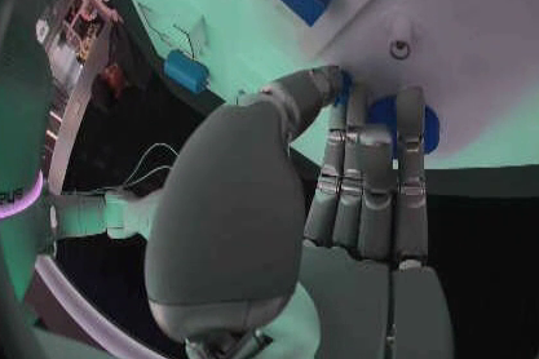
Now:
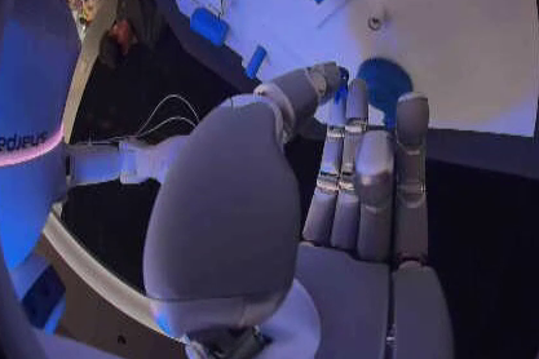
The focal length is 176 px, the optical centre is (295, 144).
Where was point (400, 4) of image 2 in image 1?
[433, 16]
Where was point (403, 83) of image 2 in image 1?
[431, 124]
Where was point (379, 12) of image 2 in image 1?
[404, 30]
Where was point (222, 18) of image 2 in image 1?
[198, 60]
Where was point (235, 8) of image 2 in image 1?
[210, 47]
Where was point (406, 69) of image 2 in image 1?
[433, 104]
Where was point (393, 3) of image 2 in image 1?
[424, 15]
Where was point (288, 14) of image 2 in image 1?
[272, 48]
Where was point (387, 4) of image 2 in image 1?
[416, 18]
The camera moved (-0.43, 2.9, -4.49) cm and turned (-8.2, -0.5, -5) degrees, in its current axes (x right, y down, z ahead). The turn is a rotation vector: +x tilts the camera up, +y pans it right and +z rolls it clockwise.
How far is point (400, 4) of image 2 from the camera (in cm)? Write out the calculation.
In image 1: (433, 16)
Lens distortion: too large to triangulate
Estimated depth ≈ 9.6 cm
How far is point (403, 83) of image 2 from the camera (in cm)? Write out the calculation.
In image 1: (431, 124)
Lens distortion: too large to triangulate
Estimated depth ≈ 14.3 cm
